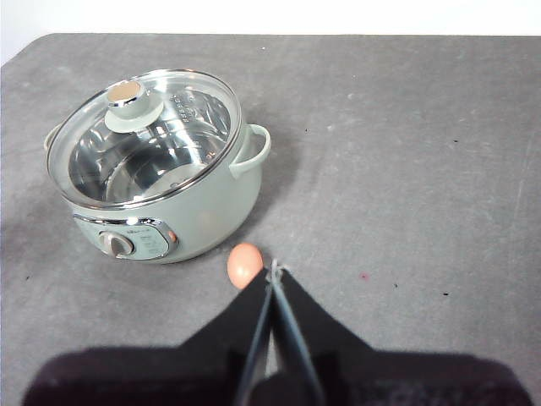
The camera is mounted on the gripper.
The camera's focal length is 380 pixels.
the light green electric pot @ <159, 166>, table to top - 19.1cm
